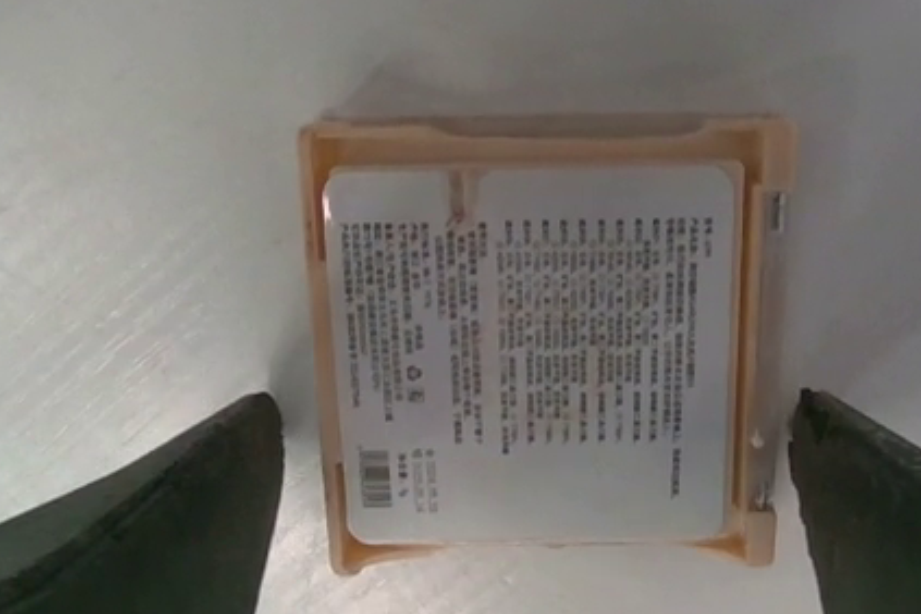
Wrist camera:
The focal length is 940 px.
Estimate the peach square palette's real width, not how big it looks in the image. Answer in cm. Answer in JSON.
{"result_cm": 6.8}

